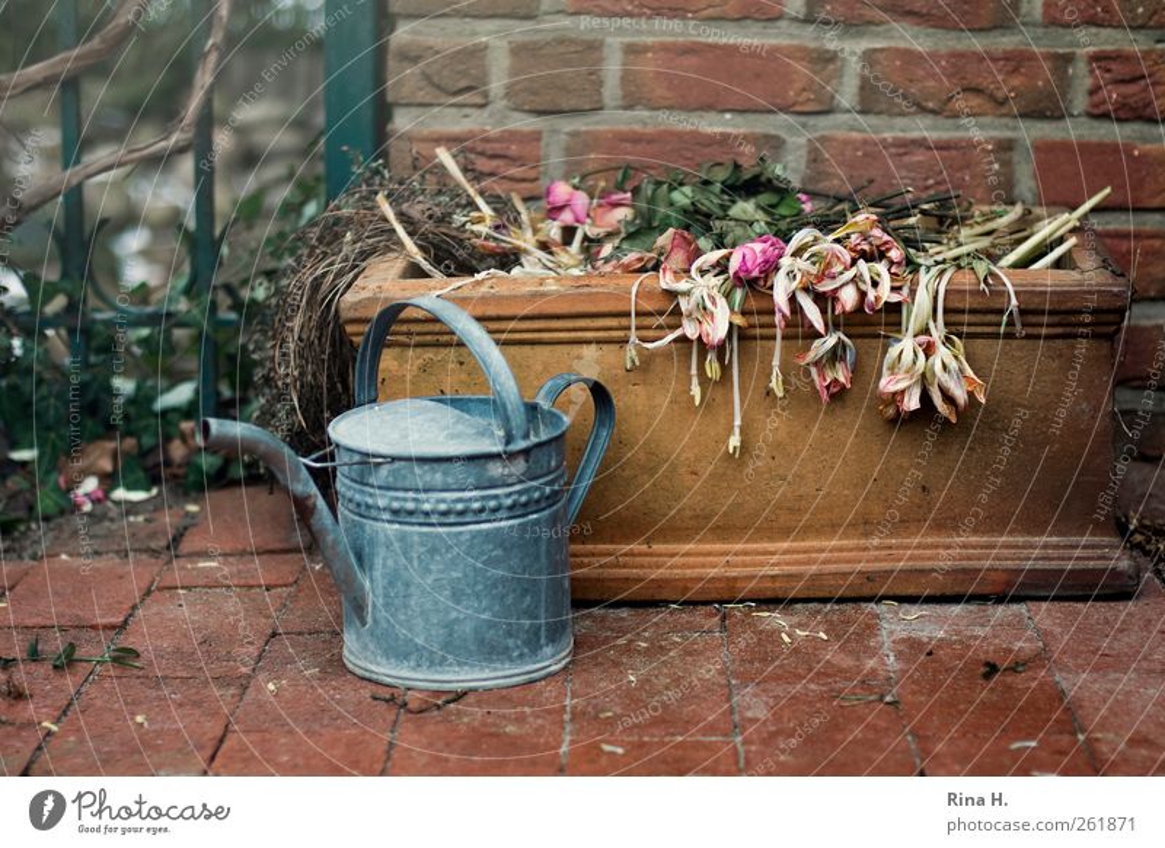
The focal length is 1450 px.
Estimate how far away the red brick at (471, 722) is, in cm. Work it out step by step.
Endpoints: (397, 729), (571, 728)
True size ~ 22.4 cm
Size in the image = sqrt((571 - 397)**2 + (729 - 728)**2) = 174 px
Distance = focal length * true size / size in the image = 1450 * 22.4 / 174 = 186.7 cm
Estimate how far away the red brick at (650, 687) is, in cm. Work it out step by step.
Endpoints: (573, 689), (728, 689)
True size ~ 21.2 cm
Size in the image = 728 - 573 = 155 px
Distance = focal length * true size / size in the image = 1450 * 21.2 / 155 = 198.3 cm
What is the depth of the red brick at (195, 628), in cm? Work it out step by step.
Endpoints: (122, 633), (272, 632)
True size ~ 22.9 cm
Size in the image = sqrt((272 - 122)**2 + (633 - 632)**2) = 150 px
Distance = focal length * true size / size in the image = 1450 * 22.9 / 150 = 221.4 cm
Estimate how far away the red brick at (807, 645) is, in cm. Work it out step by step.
Endpoints: (728, 652), (885, 652)
True size ~ 22.9 cm
Size in the image = 885 - 728 = 157 px
Distance = focal length * true size / size in the image = 1450 * 22.9 / 157 = 211.5 cm
